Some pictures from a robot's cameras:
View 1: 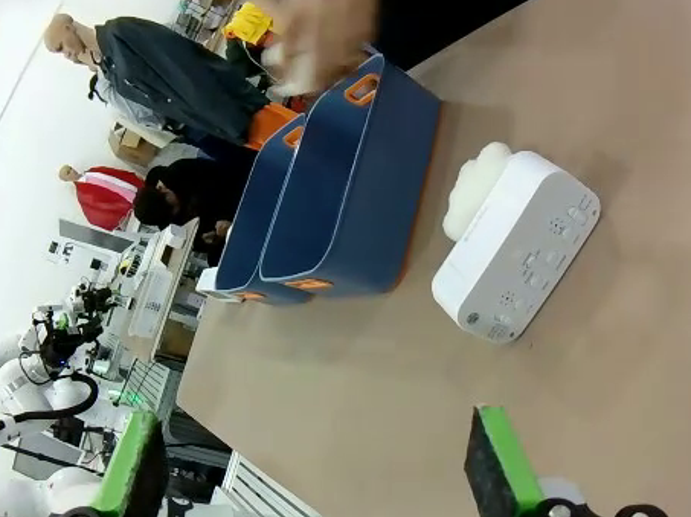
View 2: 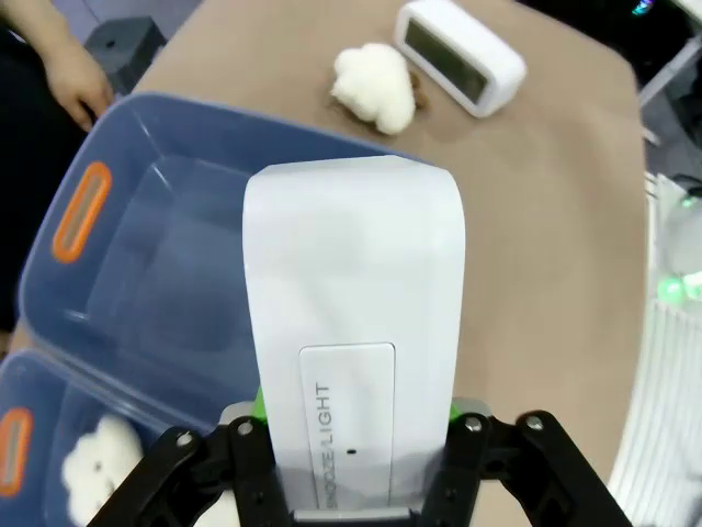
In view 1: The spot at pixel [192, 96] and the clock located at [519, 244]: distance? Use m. 1.99
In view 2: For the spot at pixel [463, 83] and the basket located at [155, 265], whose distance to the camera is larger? spot at pixel [463, 83]
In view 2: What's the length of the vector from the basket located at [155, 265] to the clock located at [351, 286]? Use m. 0.29
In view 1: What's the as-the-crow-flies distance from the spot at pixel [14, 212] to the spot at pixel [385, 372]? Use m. 4.63
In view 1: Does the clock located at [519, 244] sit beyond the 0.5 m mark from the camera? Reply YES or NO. NO
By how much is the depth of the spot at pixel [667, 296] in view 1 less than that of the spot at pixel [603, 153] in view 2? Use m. 0.08
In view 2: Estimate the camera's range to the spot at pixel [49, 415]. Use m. 0.25
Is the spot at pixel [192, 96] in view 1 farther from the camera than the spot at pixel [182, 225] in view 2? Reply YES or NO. YES
